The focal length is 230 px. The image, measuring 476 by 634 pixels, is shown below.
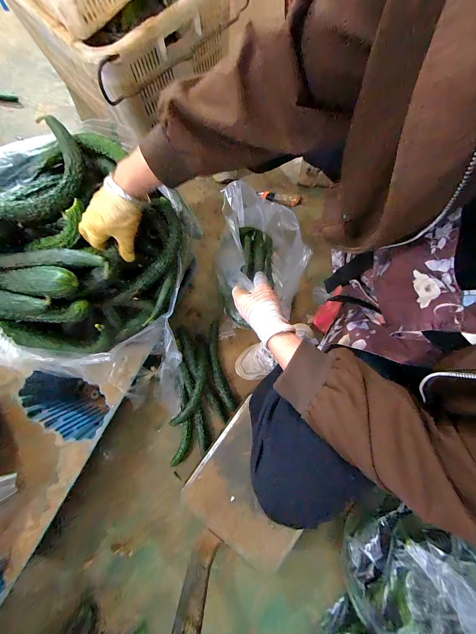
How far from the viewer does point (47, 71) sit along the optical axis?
0.946m

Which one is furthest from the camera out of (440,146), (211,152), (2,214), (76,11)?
(76,11)

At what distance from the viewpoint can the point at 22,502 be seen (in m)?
0.543

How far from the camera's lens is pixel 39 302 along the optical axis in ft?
1.270

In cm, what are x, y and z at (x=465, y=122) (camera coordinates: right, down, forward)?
(12.0, -10.2, 12.2)

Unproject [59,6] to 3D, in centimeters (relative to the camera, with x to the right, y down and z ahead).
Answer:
(-35.2, -61.4, 45.9)

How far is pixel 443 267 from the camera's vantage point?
0.200 meters

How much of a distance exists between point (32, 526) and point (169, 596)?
1.331 ft

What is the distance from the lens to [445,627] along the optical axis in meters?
0.406

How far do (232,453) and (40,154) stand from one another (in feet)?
2.548

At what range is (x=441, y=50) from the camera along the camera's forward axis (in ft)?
0.401

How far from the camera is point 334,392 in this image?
28.4cm

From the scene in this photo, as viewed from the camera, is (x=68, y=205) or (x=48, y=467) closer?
(x=68, y=205)

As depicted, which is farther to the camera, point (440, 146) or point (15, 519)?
point (15, 519)

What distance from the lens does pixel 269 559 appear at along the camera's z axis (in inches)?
23.31

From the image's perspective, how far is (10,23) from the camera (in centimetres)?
93.4

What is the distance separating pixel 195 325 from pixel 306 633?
0.897 meters

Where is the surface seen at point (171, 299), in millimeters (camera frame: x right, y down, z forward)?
(-142, -37, 494)

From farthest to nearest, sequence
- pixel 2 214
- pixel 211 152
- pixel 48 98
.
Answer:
pixel 48 98 > pixel 2 214 > pixel 211 152

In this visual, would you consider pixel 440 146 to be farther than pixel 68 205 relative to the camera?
No

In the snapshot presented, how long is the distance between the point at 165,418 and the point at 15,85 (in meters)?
1.395

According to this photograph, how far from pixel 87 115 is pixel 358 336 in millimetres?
1227

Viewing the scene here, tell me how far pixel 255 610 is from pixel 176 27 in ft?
5.273
